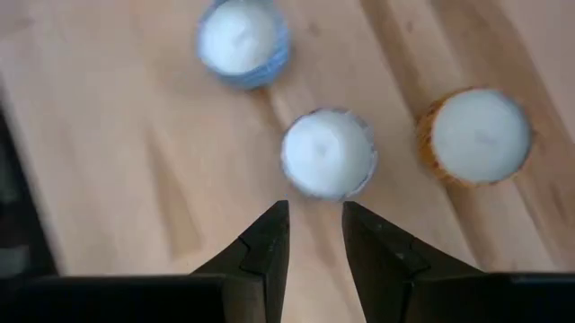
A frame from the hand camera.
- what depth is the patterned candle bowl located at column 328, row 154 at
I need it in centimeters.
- 18.2 centimetres
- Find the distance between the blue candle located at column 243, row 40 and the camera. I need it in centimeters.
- 19.4 centimetres
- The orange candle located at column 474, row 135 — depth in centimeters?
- 17.0 centimetres
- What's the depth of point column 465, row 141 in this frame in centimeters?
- 17.1 centimetres
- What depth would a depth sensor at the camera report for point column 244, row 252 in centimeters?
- 6.6 centimetres
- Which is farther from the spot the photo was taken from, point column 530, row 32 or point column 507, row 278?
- point column 530, row 32
